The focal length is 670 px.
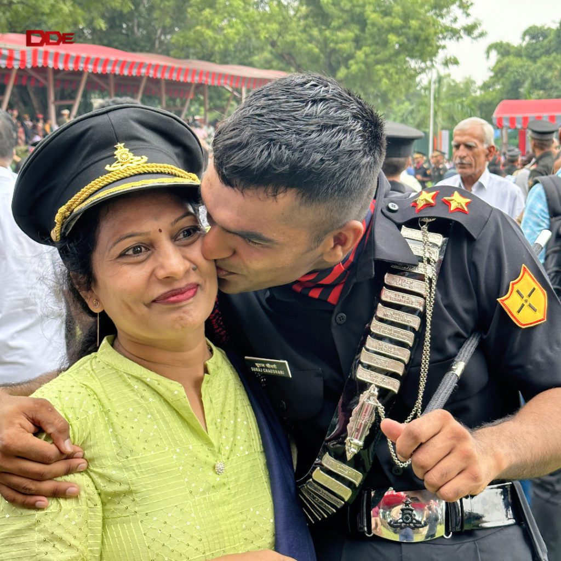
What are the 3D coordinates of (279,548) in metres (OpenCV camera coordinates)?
(0.00, 0.74, 1.86)

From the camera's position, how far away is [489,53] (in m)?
52.6

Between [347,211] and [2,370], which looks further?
[2,370]

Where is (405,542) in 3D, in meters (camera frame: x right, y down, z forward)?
(0.38, 0.79, 2.02)

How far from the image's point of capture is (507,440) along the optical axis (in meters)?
1.79

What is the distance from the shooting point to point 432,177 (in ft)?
63.2

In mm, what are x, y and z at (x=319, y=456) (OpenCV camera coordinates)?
(120, 547, 2078)

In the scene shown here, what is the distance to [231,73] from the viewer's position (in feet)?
68.4

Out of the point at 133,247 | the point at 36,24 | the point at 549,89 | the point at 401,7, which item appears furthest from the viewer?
the point at 549,89

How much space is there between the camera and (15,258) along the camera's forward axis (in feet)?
12.0

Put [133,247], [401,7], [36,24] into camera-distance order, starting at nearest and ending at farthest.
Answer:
[133,247] < [36,24] < [401,7]

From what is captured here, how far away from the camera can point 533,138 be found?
8.59 meters

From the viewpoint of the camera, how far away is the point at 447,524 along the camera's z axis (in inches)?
79.0

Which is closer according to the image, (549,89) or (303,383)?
(303,383)

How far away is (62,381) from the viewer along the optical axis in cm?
178

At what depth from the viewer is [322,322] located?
6.89 feet

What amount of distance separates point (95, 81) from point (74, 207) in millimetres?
20041

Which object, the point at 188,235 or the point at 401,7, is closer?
the point at 188,235

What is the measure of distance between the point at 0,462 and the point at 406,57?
31.1 meters

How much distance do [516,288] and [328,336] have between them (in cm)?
58

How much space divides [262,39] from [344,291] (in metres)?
27.7

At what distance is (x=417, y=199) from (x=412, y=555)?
3.61ft

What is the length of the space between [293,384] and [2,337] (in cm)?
227
